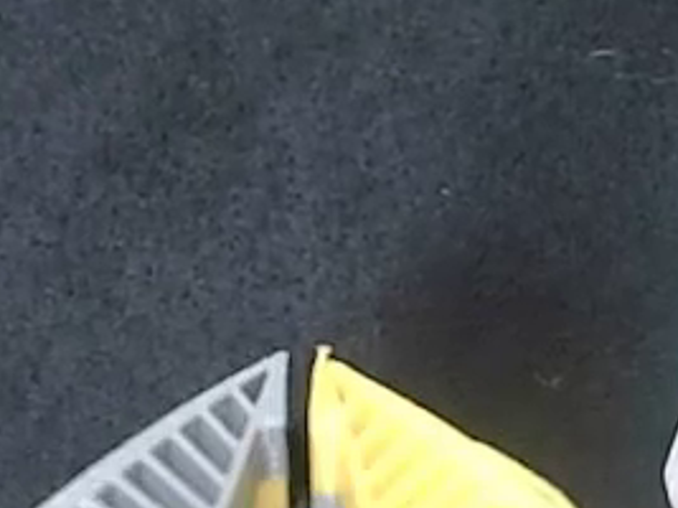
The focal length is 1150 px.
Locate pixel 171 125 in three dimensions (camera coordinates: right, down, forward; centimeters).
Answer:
(-2.1, -1.6, 14.5)

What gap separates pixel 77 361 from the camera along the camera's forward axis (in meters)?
0.15

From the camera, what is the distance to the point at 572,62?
0.461 ft

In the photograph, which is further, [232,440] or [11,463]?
[11,463]

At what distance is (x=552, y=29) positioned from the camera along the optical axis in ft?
0.46

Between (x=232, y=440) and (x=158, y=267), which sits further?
(x=158, y=267)

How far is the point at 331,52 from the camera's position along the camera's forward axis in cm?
14.2

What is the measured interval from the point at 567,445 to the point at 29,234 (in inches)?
2.90

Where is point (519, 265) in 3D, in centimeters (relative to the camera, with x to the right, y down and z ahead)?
(2.3, 0.1, 14.5)

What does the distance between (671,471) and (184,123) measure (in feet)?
0.24

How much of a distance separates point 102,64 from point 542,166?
0.184 feet

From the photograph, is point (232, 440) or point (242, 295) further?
point (242, 295)

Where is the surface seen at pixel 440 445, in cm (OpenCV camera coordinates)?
(0.9, 1.8, 10.8)

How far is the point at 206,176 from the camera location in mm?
145

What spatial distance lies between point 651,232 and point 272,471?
0.06 metres

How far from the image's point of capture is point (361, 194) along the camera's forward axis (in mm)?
144

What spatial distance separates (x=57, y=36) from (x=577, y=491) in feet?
0.29

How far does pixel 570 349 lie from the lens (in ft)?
0.48

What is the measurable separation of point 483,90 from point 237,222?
0.04 metres

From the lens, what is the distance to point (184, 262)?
5.79 inches

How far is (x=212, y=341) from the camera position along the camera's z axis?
14.9 cm
